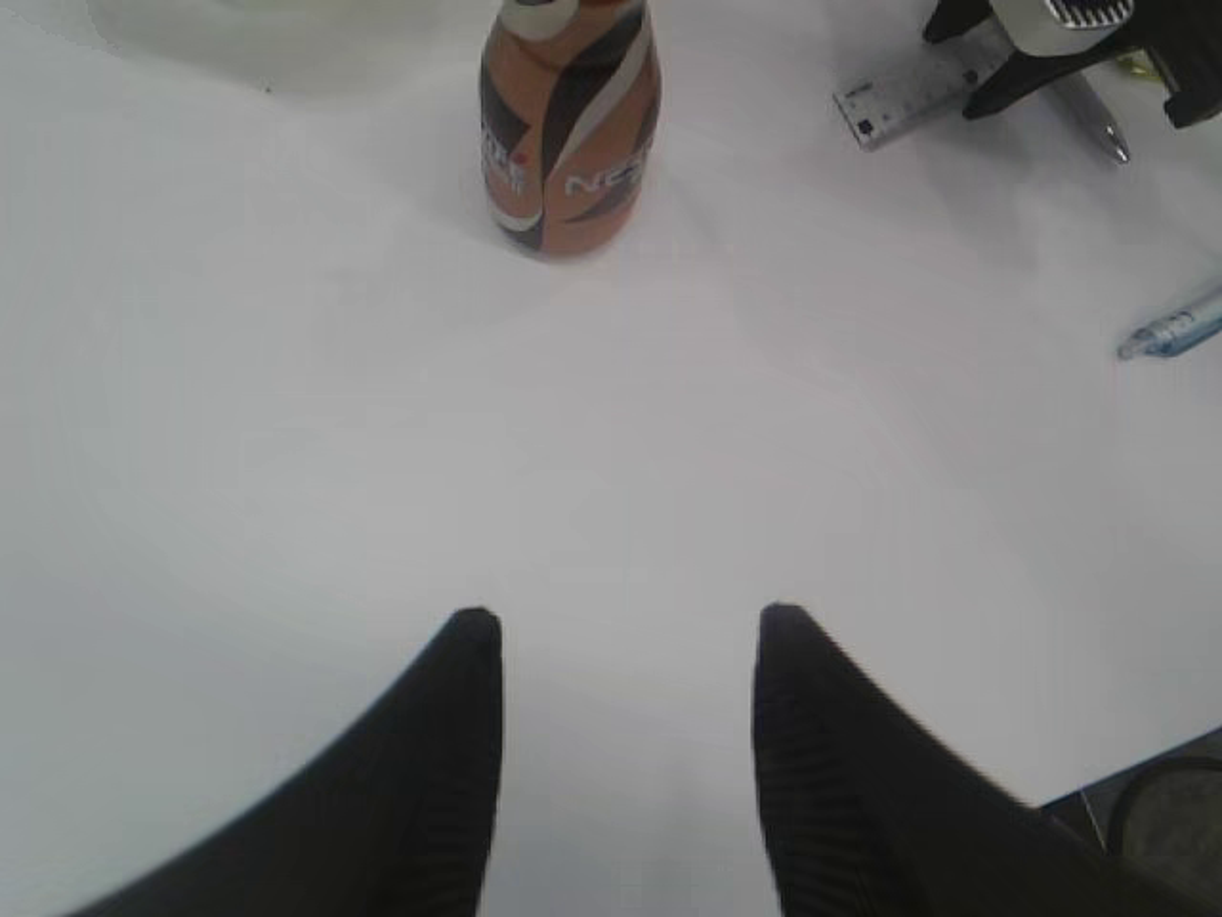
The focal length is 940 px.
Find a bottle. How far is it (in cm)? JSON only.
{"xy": [569, 77], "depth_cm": 25.9}
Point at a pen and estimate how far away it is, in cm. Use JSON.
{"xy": [1190, 325], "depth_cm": 37.0}
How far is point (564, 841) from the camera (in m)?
0.31
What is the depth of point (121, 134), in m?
0.35
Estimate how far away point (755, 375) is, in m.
0.36
